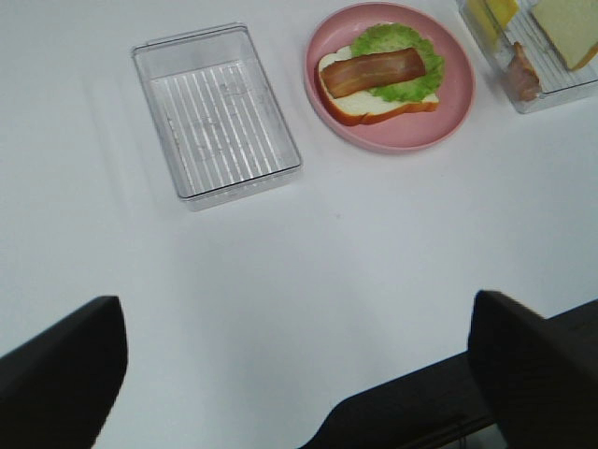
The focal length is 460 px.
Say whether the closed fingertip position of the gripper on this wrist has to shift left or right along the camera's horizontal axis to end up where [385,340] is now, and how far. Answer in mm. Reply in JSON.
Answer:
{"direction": "right", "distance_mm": 89}

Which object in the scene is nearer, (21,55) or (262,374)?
(262,374)

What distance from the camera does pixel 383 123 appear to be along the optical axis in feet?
1.82

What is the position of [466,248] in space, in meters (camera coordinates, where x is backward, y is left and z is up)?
(-0.515, -0.188, -0.049)

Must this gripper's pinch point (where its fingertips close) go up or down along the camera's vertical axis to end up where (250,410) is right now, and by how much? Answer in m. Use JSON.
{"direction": "down", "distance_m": 0.159}

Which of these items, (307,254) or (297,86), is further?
(297,86)

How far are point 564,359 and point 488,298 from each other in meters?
0.03

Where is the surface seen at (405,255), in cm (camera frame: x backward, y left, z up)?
(-50.4, -11.9, -5.7)

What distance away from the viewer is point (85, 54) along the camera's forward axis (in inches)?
21.52

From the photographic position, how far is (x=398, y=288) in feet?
1.60

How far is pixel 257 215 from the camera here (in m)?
0.50

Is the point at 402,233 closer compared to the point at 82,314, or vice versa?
the point at 82,314

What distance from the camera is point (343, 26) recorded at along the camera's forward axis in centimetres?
58.9

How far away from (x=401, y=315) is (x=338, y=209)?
0.430 feet

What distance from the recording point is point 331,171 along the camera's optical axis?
1.741ft

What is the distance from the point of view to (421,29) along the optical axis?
23.23 inches

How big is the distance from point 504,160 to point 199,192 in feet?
1.20

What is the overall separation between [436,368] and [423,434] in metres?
0.06

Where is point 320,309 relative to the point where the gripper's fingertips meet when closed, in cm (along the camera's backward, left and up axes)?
(-35.1, -2.3, -7.6)

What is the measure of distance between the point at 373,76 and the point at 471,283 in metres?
0.26

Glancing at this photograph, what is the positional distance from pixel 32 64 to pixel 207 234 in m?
0.29

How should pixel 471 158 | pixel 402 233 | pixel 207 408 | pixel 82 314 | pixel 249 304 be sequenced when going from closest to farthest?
pixel 82 314, pixel 207 408, pixel 249 304, pixel 402 233, pixel 471 158

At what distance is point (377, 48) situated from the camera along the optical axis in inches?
22.20

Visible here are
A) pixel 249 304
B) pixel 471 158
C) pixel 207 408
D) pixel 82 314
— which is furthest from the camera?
pixel 471 158

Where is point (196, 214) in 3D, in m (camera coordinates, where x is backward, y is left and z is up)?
(-0.494, 0.108, -0.011)

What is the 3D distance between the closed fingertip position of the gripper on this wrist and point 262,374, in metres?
0.35

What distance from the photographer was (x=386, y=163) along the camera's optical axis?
0.54m
